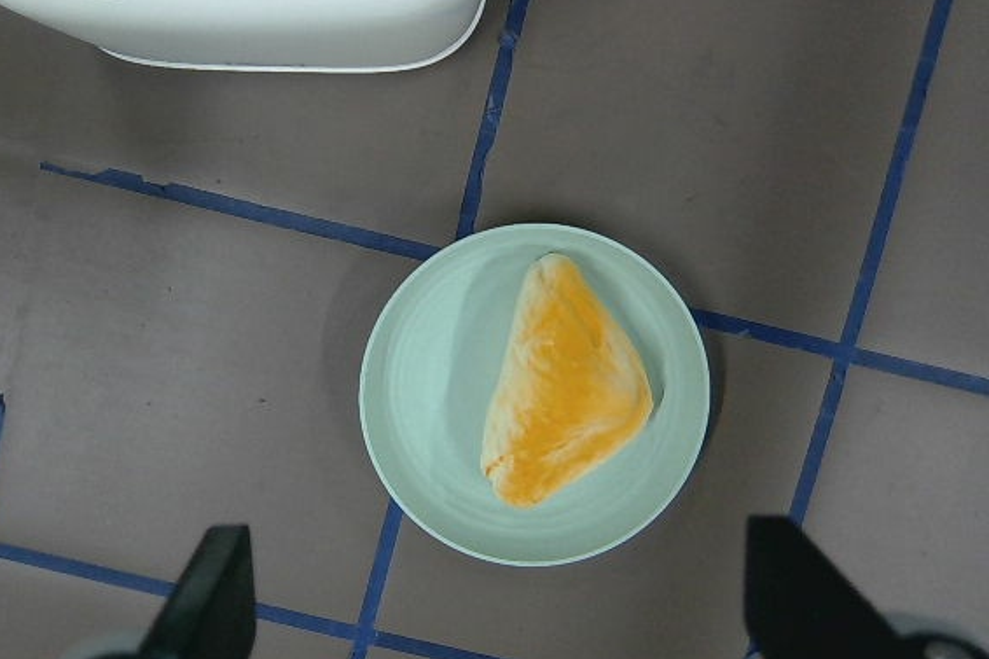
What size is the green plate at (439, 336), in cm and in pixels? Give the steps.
True size ≈ 20.1 cm
Edge pixels: (360, 395), (708, 395)
Apparent size = 708 - 360 = 348 px
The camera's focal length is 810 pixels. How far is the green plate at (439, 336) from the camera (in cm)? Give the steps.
Depth = focal length * true size / apparent size = 810 * 20.1 / 348 = 46.8 cm
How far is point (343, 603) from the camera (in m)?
0.494
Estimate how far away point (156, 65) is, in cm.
45.0
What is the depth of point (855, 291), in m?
0.480
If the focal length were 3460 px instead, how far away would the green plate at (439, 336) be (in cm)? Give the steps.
Depth = focal length * true size / apparent size = 3460 * 20.1 / 348 = 199.8 cm
